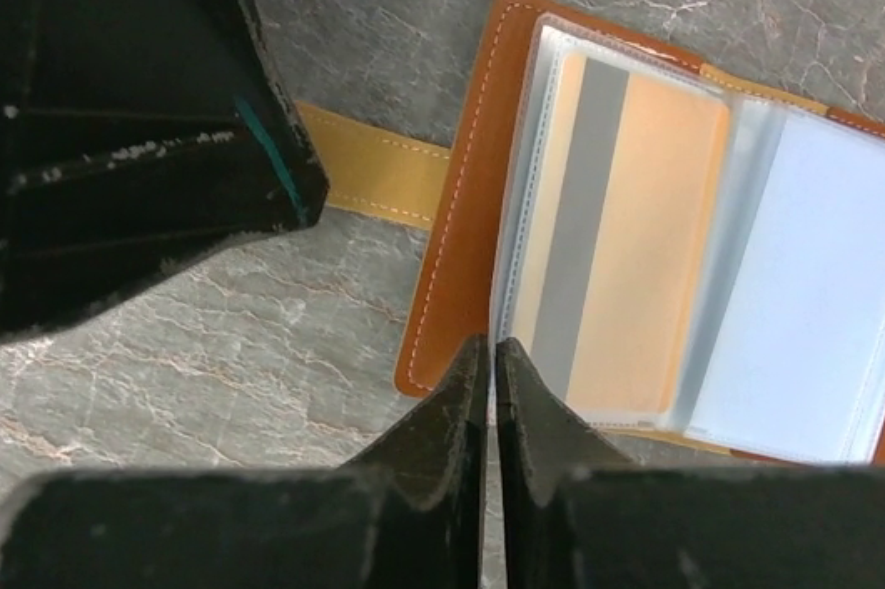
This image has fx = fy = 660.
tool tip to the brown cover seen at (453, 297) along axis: 2 cm
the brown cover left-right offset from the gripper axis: 1 cm to the left
